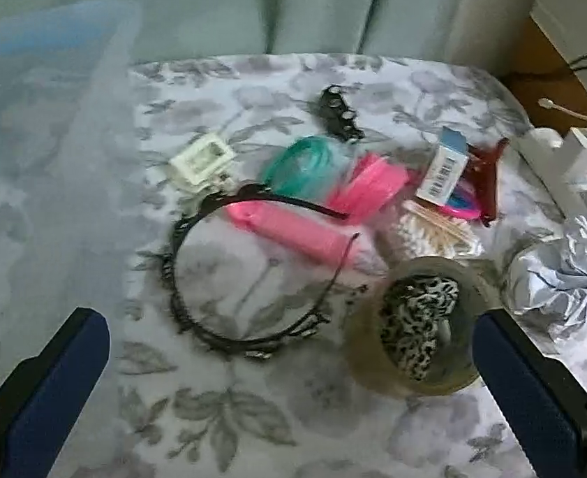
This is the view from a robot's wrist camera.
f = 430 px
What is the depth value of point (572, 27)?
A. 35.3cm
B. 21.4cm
A
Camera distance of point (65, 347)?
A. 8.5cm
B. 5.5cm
A
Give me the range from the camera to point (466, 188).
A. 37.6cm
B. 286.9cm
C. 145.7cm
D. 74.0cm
A
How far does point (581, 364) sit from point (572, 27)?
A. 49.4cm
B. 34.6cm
B
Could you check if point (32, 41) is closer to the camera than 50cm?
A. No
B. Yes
B
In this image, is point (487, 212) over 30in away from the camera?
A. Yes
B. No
B
